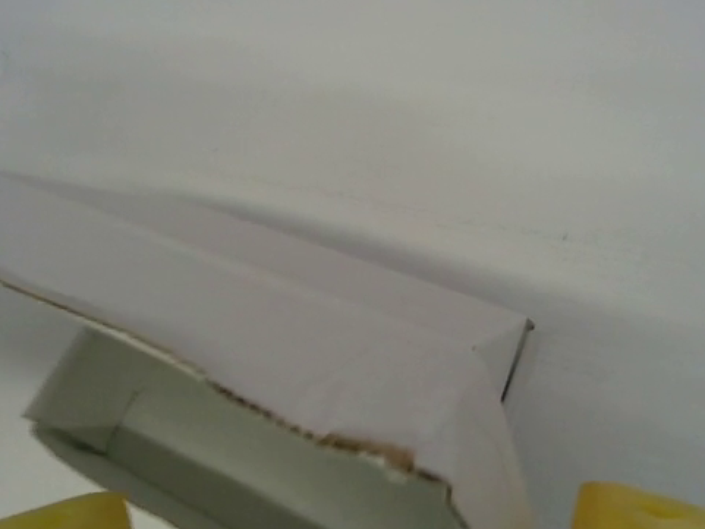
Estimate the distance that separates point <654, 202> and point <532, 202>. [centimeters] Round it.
5 cm
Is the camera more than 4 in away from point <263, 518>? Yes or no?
yes
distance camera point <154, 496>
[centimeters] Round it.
21 cm
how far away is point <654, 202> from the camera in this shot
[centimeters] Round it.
25 cm
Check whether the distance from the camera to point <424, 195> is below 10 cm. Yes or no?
no
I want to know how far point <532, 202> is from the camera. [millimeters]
265 mm
